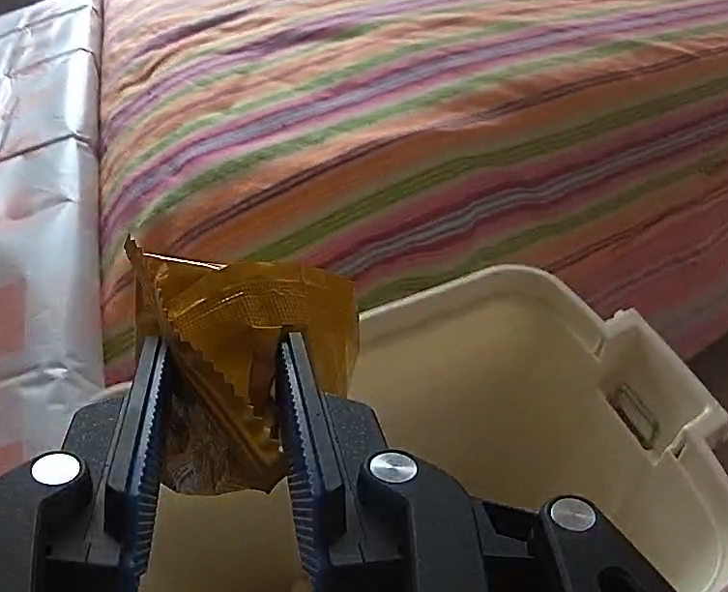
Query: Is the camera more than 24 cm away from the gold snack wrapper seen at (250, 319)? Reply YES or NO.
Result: NO.
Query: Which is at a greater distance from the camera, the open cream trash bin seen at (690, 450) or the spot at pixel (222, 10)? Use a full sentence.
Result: In this photo, of the open cream trash bin seen at (690, 450) and the spot at pixel (222, 10), the more distant one is the spot at pixel (222, 10).
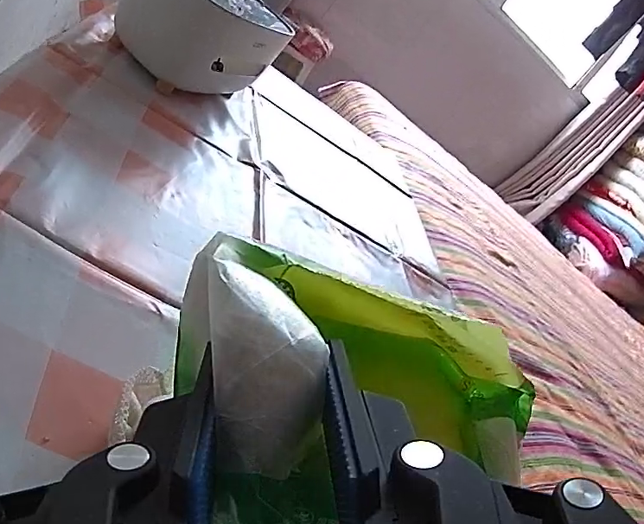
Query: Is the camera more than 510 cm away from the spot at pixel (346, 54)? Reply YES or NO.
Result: NO.
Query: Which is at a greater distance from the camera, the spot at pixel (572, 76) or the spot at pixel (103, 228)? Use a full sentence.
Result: In this photo, of the spot at pixel (572, 76) and the spot at pixel (103, 228), the more distant one is the spot at pixel (572, 76).
